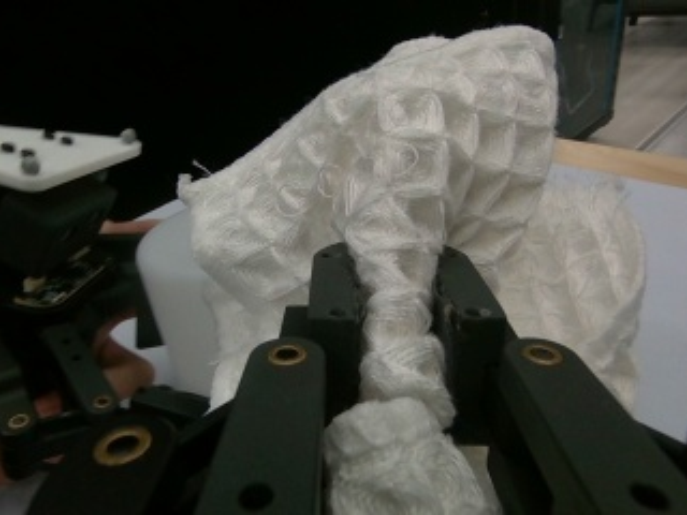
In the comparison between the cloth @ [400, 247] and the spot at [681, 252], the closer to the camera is the cloth @ [400, 247].
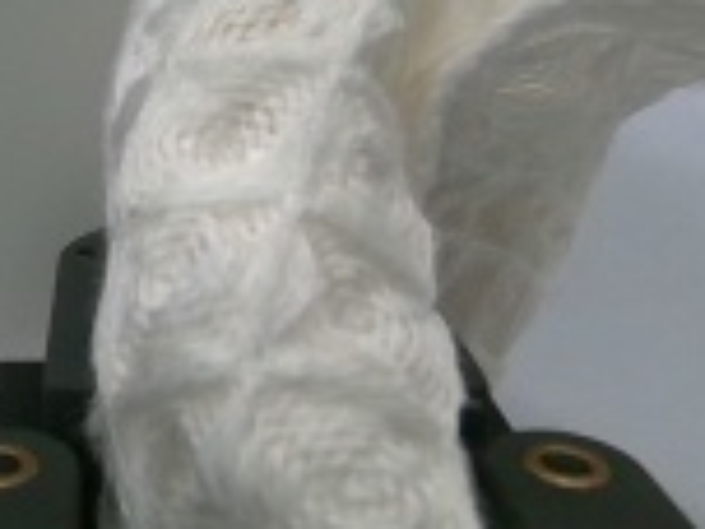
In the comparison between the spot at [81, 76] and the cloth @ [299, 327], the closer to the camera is the cloth @ [299, 327].
